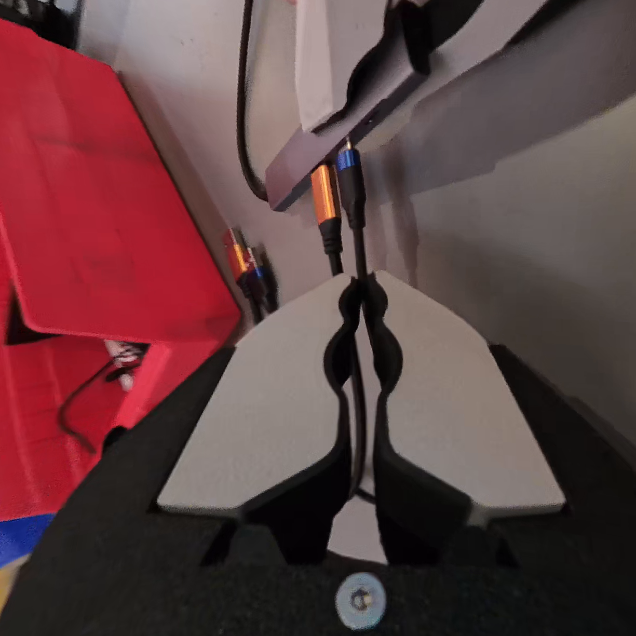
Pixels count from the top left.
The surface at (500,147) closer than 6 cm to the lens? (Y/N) N.
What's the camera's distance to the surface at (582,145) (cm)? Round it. About 11 cm.
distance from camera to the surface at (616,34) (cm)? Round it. About 10 cm.
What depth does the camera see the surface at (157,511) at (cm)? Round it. About 7 cm.
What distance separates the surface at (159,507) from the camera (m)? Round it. About 0.07 m.
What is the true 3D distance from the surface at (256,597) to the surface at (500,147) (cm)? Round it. About 14 cm.
